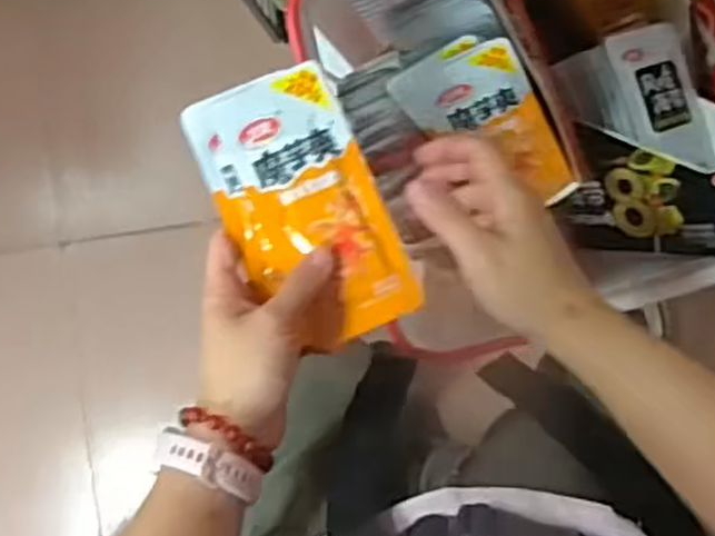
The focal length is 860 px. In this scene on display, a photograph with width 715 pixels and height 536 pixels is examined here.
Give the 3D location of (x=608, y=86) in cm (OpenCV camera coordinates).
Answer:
(19.3, -14.1, 66.5)

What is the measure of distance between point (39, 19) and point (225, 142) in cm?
89.5

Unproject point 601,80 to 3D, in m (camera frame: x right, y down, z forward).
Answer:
(0.187, -0.146, 0.665)

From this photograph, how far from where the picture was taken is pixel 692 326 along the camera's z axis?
128.8 cm

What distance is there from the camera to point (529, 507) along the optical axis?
0.420 meters

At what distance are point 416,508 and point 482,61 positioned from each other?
28.8 cm

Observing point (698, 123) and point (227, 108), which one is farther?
point (698, 123)

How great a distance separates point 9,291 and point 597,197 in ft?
3.228

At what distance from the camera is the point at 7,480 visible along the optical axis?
4.477 ft

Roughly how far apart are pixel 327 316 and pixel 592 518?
0.566ft

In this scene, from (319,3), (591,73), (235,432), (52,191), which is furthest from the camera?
(52,191)

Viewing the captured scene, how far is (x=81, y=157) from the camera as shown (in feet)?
4.267

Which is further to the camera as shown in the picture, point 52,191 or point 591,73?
point 52,191

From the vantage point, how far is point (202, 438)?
0.431m

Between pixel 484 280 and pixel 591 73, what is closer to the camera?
pixel 484 280

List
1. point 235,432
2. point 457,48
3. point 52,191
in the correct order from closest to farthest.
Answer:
point 235,432
point 457,48
point 52,191

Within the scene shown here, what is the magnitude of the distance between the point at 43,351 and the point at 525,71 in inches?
39.20

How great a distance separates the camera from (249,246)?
1.607 ft

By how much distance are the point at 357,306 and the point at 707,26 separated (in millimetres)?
413

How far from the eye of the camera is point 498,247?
0.442 meters

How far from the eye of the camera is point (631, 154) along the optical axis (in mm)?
654

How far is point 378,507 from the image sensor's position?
0.440m

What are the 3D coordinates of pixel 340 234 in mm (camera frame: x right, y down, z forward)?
(-10, -20, 488)
